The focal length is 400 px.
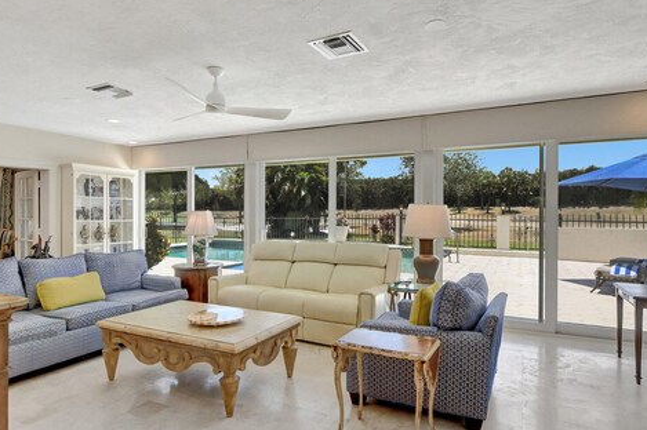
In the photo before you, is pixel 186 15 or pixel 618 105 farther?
pixel 618 105

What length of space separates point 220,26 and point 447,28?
1.42m

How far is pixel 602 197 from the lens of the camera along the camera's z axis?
4.16 meters

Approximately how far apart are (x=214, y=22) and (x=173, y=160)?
176 inches

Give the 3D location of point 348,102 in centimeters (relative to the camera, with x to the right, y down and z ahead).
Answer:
(27, -118, 429)

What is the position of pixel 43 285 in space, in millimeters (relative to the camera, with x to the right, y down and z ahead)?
(-2502, 641, 3659)

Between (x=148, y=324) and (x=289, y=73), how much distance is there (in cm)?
227

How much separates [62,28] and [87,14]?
1.04ft

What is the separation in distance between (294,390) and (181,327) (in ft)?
3.09

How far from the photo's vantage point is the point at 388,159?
5116mm

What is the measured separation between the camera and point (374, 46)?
9.41 feet

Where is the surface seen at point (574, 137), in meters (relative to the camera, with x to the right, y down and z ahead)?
(2.56, -0.79, 4.09)

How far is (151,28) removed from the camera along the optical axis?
260 cm

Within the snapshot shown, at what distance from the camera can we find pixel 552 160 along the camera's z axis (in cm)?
429

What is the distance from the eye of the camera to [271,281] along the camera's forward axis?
4885 mm

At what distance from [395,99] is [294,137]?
1815mm

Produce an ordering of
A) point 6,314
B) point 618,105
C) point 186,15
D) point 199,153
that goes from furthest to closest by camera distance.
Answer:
point 199,153 → point 618,105 → point 186,15 → point 6,314

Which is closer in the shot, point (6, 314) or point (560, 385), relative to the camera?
point (6, 314)

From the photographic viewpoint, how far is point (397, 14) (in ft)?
7.88

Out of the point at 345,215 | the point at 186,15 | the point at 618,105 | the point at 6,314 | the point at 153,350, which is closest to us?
the point at 6,314

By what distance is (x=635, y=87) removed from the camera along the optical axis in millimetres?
3718

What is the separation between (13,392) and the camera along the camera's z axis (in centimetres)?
292

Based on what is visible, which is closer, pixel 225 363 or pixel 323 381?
pixel 225 363
